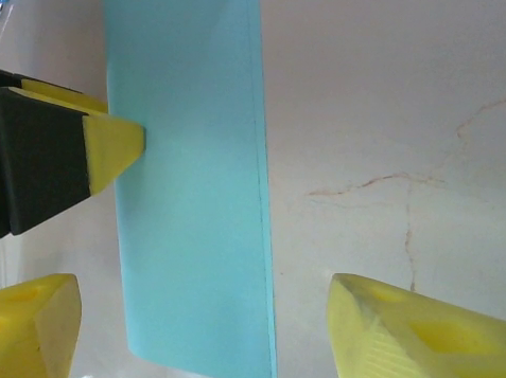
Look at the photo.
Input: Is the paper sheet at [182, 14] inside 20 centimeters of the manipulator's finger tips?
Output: yes
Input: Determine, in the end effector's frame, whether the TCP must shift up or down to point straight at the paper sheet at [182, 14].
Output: up
